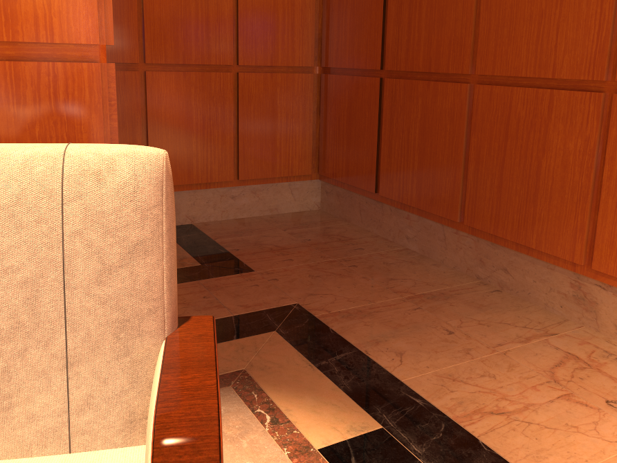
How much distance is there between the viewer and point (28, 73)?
5.28ft

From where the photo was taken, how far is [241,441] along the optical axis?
192cm

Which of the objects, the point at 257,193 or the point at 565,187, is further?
the point at 257,193

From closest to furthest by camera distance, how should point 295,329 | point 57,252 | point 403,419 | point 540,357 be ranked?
point 57,252, point 403,419, point 540,357, point 295,329

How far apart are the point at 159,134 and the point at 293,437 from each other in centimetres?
259

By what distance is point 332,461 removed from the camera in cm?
184

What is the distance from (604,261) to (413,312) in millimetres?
862

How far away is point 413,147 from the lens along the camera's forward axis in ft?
11.9

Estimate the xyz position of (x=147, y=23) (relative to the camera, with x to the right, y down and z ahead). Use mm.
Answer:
(-1006, -1298, 3793)

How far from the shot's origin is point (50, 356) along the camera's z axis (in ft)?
4.03

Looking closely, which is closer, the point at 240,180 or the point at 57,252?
the point at 57,252

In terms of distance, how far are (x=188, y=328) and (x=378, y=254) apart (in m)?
2.48

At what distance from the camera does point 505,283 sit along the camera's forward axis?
316 cm

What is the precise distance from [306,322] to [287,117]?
6.78 ft

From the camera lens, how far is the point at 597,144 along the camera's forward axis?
254cm

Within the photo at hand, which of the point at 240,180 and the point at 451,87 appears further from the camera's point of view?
the point at 240,180

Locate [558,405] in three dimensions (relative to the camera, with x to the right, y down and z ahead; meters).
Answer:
(0.87, 0.60, 2.14)

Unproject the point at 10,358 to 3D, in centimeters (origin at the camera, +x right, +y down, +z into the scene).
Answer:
(-57, 24, 121)

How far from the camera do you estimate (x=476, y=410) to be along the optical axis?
2.10 m

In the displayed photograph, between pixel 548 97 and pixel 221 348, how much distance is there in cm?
181

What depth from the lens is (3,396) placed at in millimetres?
1225

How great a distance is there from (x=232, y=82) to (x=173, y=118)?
474mm

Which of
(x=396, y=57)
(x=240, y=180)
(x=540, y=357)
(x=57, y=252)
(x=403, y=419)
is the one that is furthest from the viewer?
(x=240, y=180)
